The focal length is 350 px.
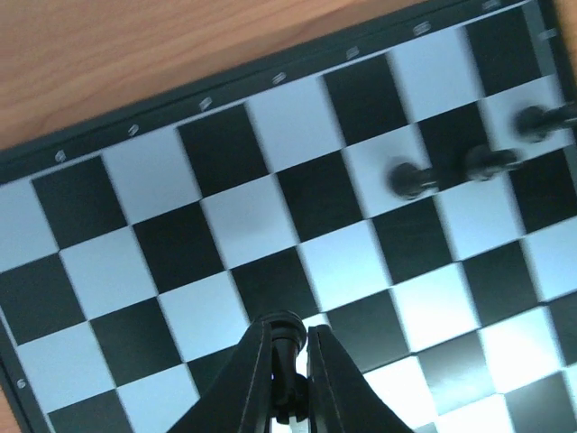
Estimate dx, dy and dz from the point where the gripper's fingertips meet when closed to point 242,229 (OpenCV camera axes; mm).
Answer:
(-19, -30, 53)

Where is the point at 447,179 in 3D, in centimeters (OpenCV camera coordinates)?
(6.9, -1.6, 15.0)

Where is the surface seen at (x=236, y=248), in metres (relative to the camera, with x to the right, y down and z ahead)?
(-0.021, 0.013, 0.149)

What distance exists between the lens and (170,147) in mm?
145

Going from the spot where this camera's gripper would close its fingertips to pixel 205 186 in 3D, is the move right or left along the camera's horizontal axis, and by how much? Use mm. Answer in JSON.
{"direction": "left", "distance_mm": 35}

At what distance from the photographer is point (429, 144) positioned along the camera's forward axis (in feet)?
0.49

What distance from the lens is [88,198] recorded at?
0.475 ft

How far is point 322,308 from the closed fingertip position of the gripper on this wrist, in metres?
0.06

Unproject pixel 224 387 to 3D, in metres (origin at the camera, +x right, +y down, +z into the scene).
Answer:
(-0.011, 0.030, 0.061)

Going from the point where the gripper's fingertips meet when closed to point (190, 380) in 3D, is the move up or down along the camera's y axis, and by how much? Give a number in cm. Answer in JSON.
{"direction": "down", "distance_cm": 3.6}

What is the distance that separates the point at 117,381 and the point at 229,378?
0.11 meters

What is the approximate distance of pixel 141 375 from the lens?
0.15 metres

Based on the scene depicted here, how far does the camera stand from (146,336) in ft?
0.49

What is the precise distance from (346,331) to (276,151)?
3.27 inches

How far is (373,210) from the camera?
15.0cm

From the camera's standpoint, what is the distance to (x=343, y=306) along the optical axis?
0.499 feet

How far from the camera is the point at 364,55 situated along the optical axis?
0.15 metres

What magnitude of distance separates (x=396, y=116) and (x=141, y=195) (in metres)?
0.11

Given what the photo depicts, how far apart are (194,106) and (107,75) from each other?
0.05 meters

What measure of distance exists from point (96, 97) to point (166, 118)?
41mm

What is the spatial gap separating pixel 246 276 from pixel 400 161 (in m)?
0.08

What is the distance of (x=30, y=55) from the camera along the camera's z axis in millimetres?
156
